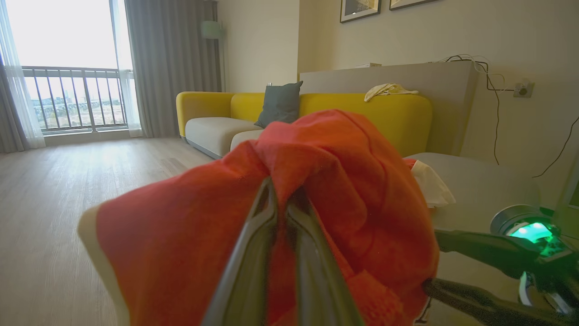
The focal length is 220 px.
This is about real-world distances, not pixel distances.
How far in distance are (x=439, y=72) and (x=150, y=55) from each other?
3410 mm

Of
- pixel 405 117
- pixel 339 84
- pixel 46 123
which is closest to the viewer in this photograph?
pixel 405 117

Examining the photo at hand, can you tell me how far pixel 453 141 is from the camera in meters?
1.359

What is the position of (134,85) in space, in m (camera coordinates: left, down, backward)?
(2.111, -0.983, -3.001)

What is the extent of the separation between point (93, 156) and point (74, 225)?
1.499 m

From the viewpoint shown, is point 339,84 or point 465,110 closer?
point 465,110

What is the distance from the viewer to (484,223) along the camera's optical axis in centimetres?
50.2

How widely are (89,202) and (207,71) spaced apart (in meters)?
2.758

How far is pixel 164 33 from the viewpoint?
3058 mm

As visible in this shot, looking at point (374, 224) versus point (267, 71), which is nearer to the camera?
point (374, 224)

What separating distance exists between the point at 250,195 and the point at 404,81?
5.645 ft

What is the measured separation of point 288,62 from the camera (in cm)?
242.3

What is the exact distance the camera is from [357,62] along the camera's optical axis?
2.100m

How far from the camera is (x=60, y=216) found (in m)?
1.142

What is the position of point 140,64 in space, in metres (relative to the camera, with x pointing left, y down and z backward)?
(2.006, -1.254, -2.959)

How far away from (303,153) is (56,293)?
1.086 m

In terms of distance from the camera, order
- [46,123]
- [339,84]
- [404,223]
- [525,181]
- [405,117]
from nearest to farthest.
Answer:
[404,223], [525,181], [405,117], [339,84], [46,123]

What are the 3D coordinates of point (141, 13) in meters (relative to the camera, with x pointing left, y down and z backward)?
(1.936, -1.900, -2.847)

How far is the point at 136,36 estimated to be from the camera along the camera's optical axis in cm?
287.1

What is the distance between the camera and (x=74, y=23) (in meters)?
2.557

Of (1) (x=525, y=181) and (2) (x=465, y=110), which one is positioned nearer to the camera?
(1) (x=525, y=181)

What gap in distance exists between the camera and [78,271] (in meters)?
0.792

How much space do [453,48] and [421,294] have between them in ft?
6.434
